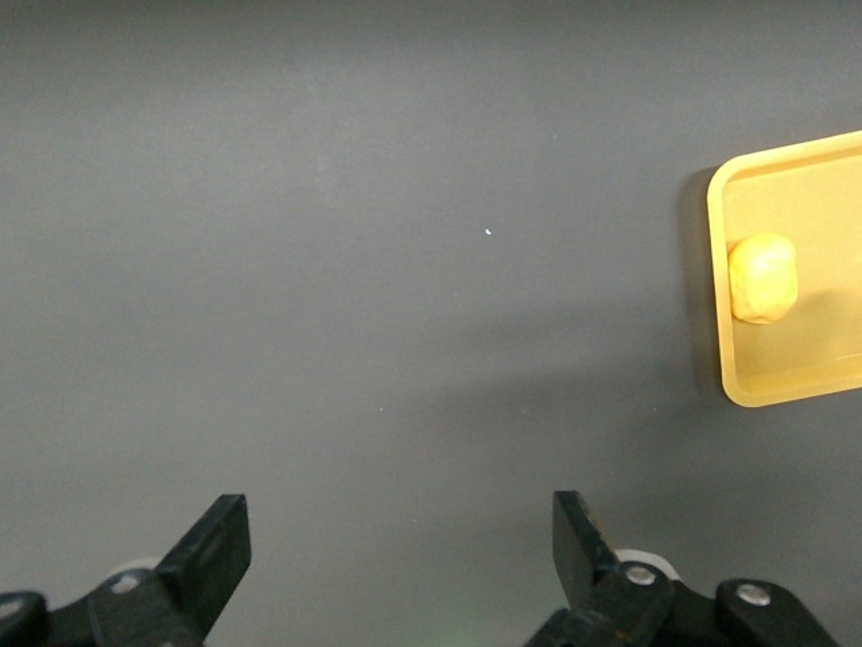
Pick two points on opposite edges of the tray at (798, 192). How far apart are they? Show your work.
True span ≈ 26.2 cm
Edges: (784, 147), (784, 401)
Apparent span = 401 − 147 = 254 px
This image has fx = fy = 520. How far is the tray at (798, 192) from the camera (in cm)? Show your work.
Distance from the camera = focal length × true span ÷ apparent span = 520 × 26.2 ÷ 254 = 53.6 cm
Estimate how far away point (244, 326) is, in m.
0.56
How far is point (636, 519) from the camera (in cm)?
60.9
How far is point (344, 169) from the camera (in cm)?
52.3
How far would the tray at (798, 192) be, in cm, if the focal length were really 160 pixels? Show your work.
Distance from the camera = focal length × true span ÷ apparent span = 160 × 26.2 ÷ 254 = 16.5 cm
